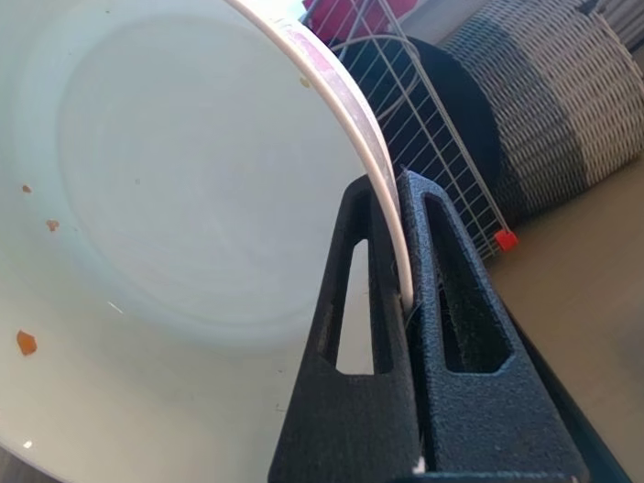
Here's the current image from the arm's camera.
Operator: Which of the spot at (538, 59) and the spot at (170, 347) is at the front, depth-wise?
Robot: the spot at (170, 347)
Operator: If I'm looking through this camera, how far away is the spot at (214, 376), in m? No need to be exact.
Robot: about 0.18 meters
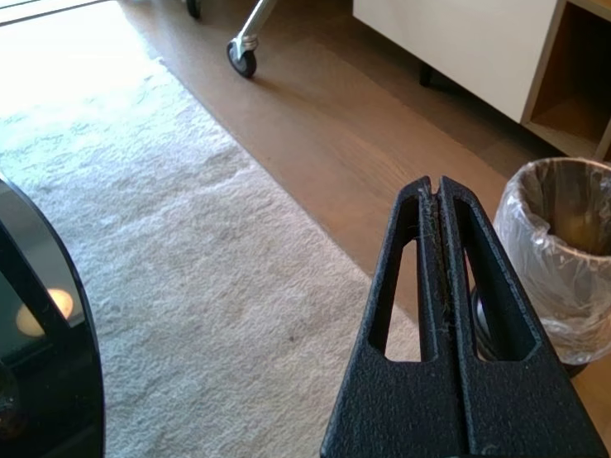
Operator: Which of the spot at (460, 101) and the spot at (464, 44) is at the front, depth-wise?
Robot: the spot at (464, 44)
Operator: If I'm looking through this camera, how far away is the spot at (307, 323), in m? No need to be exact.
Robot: about 0.95 meters
